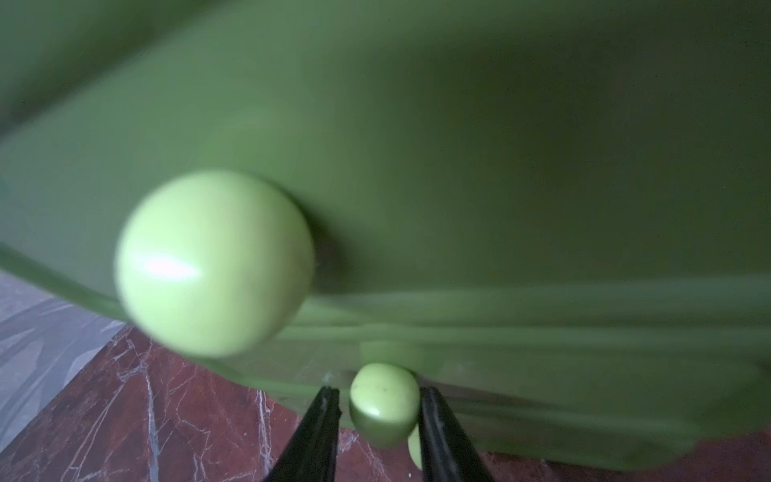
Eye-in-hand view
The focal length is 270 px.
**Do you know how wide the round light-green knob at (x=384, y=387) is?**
0.8 inches.

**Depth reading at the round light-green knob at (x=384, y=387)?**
3.2 inches.

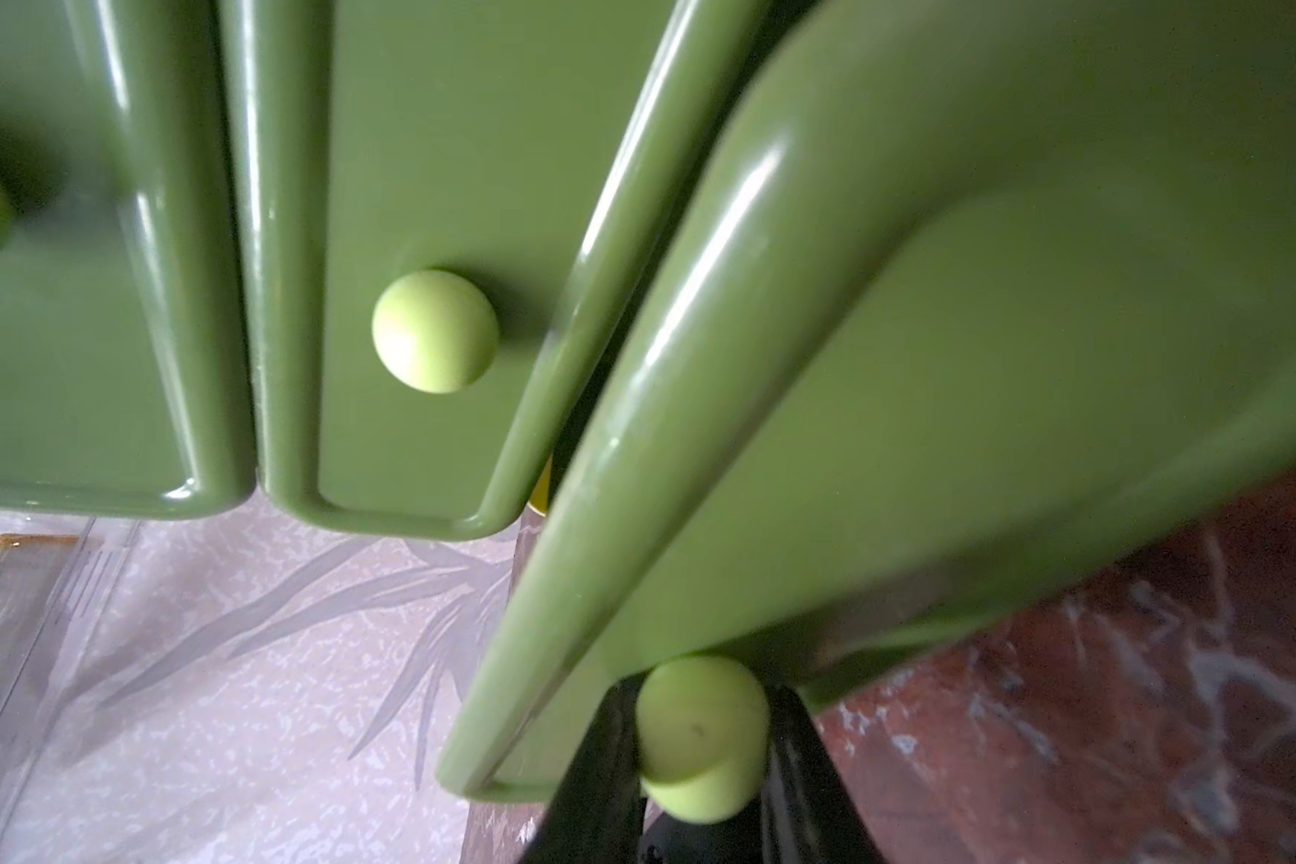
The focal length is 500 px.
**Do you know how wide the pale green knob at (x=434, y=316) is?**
1.0 inches.

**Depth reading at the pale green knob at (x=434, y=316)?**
4.0 inches.

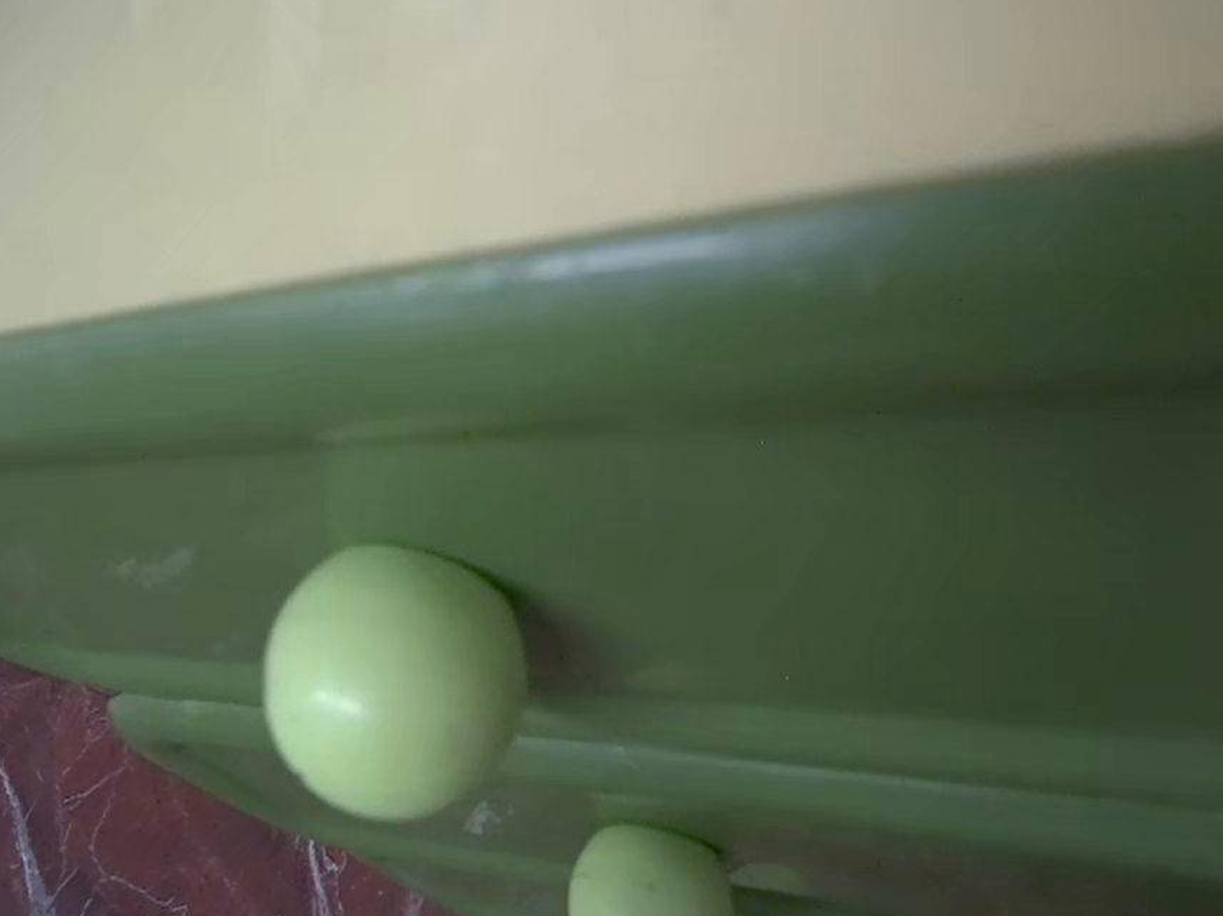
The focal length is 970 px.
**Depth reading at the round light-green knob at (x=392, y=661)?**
3.1 inches.

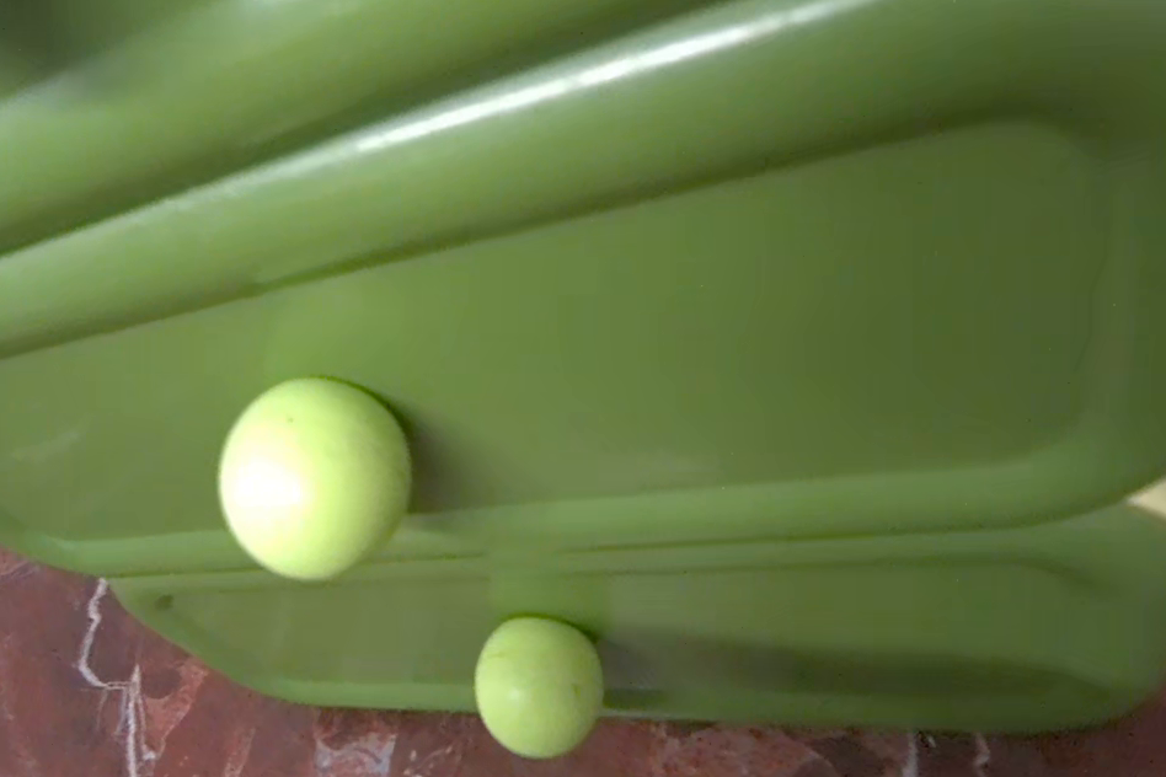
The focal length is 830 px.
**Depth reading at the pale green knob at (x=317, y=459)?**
3.9 inches.

